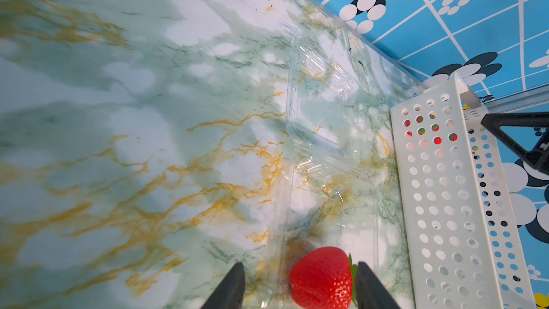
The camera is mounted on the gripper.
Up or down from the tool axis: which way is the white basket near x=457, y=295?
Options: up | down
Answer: down
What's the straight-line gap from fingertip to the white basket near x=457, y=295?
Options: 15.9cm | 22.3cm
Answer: 22.3cm
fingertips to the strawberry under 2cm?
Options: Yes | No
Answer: No
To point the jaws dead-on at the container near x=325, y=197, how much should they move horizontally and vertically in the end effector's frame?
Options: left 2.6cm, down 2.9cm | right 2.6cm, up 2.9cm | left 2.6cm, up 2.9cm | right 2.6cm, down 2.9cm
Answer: right 2.6cm, down 2.9cm
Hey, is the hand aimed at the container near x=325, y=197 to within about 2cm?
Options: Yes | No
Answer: No
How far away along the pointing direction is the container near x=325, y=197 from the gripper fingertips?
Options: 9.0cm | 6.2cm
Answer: 9.0cm
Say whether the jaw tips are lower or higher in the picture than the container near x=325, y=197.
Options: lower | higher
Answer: lower
